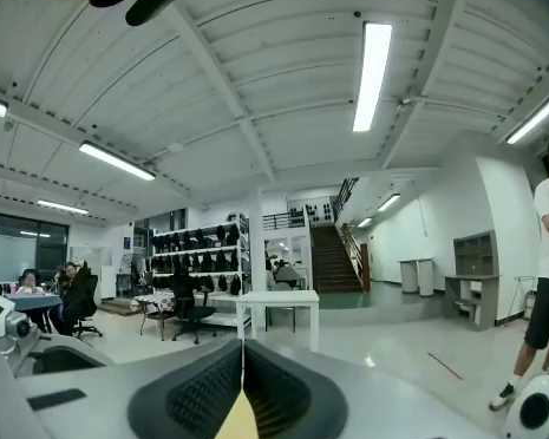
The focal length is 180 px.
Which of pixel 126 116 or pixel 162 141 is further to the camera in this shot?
pixel 162 141

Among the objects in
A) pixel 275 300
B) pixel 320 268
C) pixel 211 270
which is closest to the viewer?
pixel 275 300

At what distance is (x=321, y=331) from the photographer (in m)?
2.485

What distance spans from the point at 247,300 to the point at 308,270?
3.069 m

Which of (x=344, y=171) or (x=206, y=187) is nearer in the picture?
(x=344, y=171)

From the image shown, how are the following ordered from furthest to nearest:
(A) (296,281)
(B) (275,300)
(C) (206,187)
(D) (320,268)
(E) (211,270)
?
(D) (320,268) → (C) (206,187) → (A) (296,281) → (E) (211,270) → (B) (275,300)

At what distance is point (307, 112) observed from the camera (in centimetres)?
221.4

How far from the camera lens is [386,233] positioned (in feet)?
16.499

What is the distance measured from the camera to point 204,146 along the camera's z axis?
2576 mm

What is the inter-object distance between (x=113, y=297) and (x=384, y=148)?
7.593m

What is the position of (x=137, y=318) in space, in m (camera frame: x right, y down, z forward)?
(-2.980, 2.104, 2.812)

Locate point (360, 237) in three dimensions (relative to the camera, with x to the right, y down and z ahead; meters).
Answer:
(2.572, 0.483, 5.192)

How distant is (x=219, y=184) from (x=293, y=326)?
3152 mm

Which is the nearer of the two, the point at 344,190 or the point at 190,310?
the point at 190,310

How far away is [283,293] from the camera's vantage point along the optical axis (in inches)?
78.03

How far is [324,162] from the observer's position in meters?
3.338

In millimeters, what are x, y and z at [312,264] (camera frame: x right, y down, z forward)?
(1017, 1175, 4628)

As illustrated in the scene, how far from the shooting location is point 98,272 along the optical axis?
357.1 cm

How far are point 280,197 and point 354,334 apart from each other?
12.866ft

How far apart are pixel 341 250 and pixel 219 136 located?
3939 mm

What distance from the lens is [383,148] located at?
2.911 m

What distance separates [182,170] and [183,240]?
52.05 inches

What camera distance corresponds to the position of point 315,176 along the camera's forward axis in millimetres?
3354
